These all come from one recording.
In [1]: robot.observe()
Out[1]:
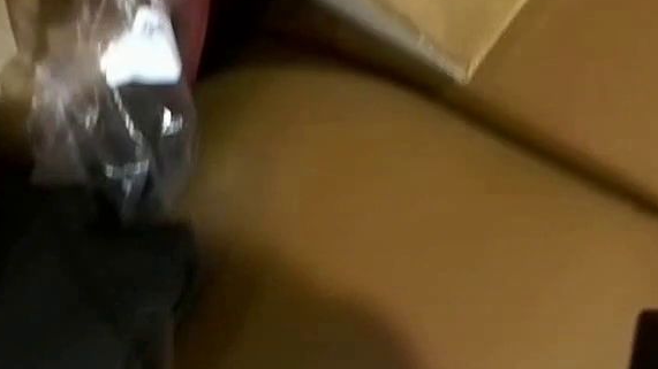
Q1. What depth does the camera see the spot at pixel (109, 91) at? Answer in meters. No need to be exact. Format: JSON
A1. {"estimate_m": 0.52}

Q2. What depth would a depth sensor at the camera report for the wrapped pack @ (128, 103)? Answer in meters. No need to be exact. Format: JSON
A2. {"estimate_m": 0.53}

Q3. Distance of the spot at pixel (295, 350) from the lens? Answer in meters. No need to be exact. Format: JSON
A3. {"estimate_m": 0.51}

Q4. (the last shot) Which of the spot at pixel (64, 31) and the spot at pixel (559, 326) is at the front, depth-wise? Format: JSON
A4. {"estimate": "spot at pixel (559, 326)"}

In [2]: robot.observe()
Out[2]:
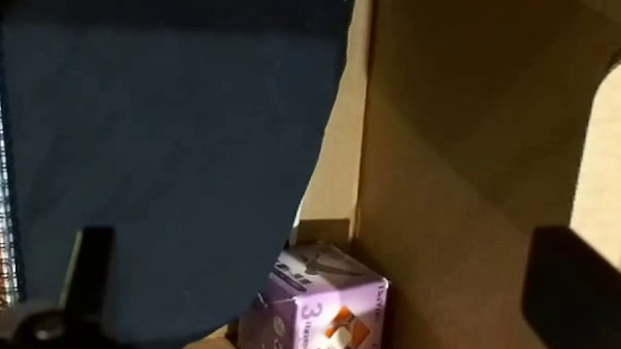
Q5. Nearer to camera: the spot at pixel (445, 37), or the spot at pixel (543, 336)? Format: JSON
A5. {"estimate": "spot at pixel (543, 336)"}

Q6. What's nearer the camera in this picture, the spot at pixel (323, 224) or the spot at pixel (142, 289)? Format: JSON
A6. {"estimate": "spot at pixel (142, 289)"}

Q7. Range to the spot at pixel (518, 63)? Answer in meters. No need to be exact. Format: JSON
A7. {"estimate_m": 0.35}

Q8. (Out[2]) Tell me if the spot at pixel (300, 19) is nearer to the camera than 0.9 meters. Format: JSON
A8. {"estimate": true}

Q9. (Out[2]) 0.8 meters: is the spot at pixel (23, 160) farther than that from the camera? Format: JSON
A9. {"estimate": false}

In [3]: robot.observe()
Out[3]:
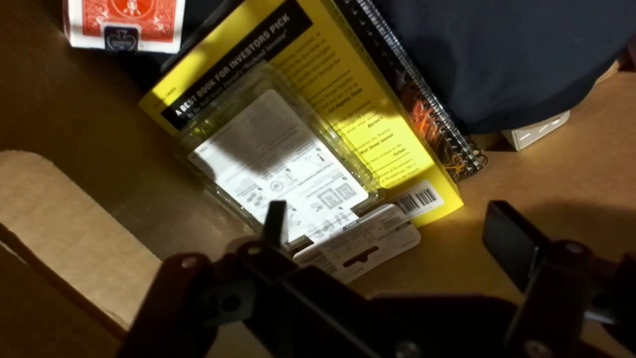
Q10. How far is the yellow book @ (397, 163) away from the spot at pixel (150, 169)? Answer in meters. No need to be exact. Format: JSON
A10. {"estimate_m": 0.17}

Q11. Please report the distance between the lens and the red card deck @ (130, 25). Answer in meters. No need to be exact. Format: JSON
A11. {"estimate_m": 0.24}

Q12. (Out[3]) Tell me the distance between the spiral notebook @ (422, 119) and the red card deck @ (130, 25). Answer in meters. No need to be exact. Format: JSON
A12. {"estimate_m": 0.21}

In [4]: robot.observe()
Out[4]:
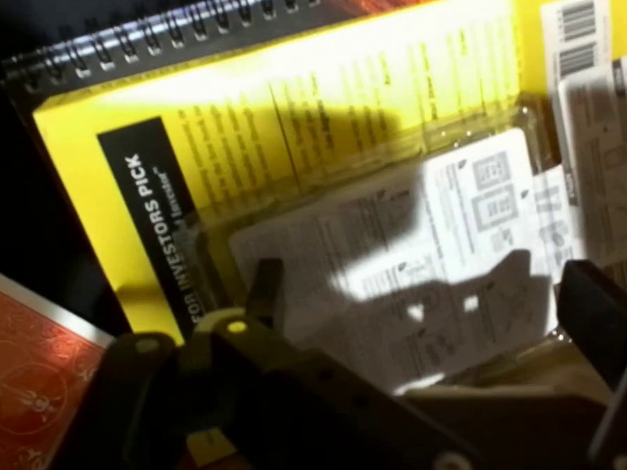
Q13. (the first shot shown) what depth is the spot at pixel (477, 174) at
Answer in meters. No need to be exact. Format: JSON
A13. {"estimate_m": 0.52}

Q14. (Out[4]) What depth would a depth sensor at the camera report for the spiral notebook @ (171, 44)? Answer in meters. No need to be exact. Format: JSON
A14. {"estimate_m": 0.19}

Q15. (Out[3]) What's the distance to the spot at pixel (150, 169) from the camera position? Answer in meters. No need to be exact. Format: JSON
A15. {"estimate_m": 0.23}

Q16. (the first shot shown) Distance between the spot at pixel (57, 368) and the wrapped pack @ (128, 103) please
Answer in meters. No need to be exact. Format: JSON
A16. {"estimate_m": 0.18}

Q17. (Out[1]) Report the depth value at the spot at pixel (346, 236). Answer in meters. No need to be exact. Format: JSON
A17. {"estimate_m": 0.53}

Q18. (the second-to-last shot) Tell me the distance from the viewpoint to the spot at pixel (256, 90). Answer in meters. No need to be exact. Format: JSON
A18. {"estimate_m": 0.24}

